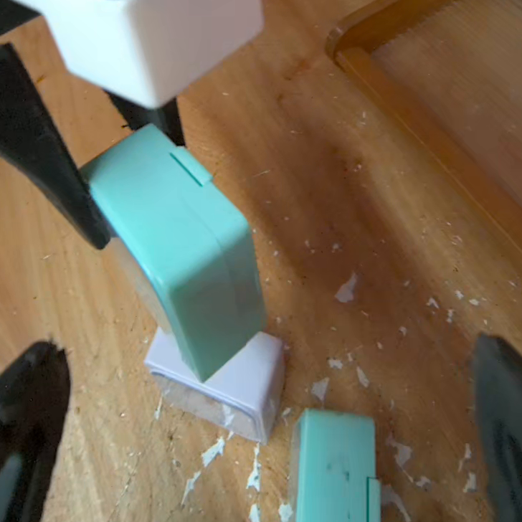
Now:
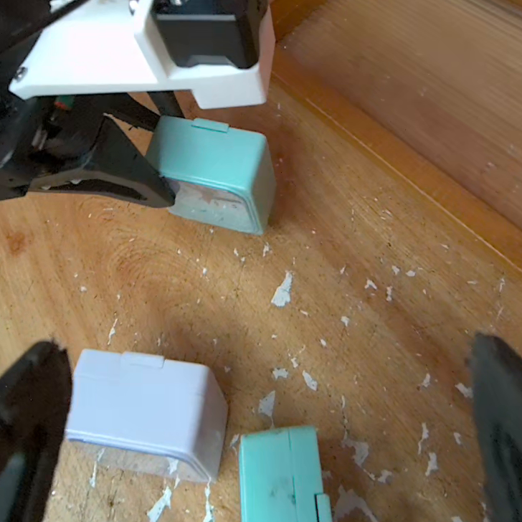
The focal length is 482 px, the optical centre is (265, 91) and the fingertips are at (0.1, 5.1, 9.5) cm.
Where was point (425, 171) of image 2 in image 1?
[504, 206]
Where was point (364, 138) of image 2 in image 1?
[446, 162]
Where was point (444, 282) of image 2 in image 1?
[506, 318]
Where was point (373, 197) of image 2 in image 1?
[446, 221]
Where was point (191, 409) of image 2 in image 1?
[264, 370]
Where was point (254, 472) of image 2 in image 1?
[315, 443]
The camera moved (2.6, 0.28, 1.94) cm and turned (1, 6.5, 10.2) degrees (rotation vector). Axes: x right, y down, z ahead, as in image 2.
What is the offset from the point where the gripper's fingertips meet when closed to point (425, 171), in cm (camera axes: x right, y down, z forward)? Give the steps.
In image 1: (504, 206)
Lens distortion: small
Without the rotation = (504, 206) rotated by (-1, -6.5, -10.2) degrees = (456, 171)
Parallax in x = 456 - 425 = 31 px
Pixels from centre = 456 - 265 = 191 px
Depth = (focal length × move right - pixels from centre × move ahead) / parallax = (482 × 2.6 - 191 × 1.94) / 31 = (1253.2 - 370.54) / 31 = 882.66 / 31 = 28.5 cm
Right of the camera ≈ 9.4 cm
Down from the camera ≈ 4.4 cm
From the fingertips = (right, down, depth) - fingertips = (9.4, 4.4, 28.5) - (0.1, 5.1, 9.5) = (9.3, -0.7, 19.0) cm
Would the fingertips close on that exact spot? no
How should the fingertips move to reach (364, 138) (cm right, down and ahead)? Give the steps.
In image 1: (446, 162)
Lens distortion: small
Without the rotation = (446, 162) rotated by (-1, -6.5, -10.2) degrees = (396, 141)
Parallax in x = 396 - 364 = 32 px
Pixels from centre = 396 - 265 = 131 px
Depth = (focal length × move right - pixels from centre × move ahead) / parallax = (482 × 2.6 - 131 × 1.94) / 32 = (1253.2 - 254.14) / 32 = 999.06 / 32 = 31.2 cm
Right of the camera ≈ 6.4 cm
Down from the camera ≈ 2.8 cm
From the fingertips = (right, down, depth) - fingertips = (6.4, 2.8, 31.2) - (0.1, 5.1, 9.5) = (6.3, -2.3, 21.7) cm
Would the fingertips close on that exact spot? no
